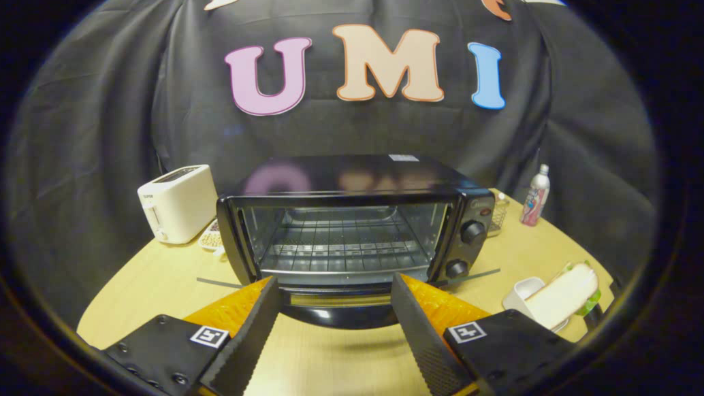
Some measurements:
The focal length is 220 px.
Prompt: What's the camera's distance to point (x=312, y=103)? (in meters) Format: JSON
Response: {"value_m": 0.607}

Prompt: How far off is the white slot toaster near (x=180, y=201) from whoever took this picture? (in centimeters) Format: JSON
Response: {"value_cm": 36.8}

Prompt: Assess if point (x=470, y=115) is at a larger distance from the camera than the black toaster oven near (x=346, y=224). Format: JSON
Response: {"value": true}

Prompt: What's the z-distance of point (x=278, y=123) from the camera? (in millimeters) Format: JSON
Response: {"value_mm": 629}

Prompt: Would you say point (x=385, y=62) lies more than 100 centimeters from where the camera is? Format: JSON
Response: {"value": false}

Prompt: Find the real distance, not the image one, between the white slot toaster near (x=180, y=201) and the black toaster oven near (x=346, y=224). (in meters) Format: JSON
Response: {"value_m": 0.356}

